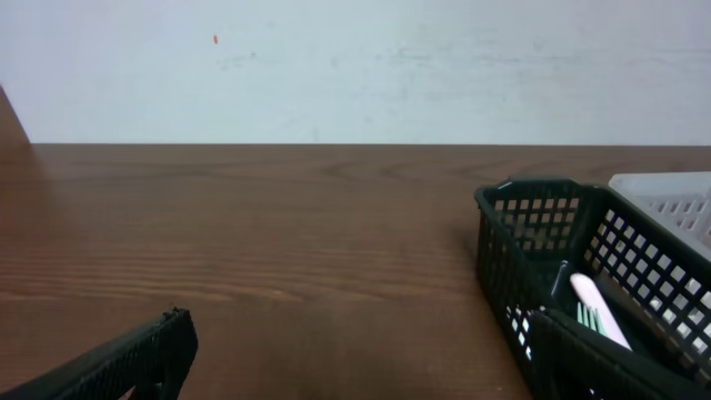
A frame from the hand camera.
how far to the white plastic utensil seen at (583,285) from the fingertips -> About 30.2 centimeters.
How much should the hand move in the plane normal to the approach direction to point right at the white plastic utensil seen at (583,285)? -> 20.1 centimeters to the right, then 13.5 centimeters down.
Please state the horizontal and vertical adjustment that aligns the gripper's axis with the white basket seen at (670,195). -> 30.0 centimeters to the right, then 7.4 centimeters down.
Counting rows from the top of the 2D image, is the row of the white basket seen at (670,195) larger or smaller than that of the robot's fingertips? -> Smaller.
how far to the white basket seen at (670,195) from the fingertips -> About 39.1 centimeters.
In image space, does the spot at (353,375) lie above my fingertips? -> No.
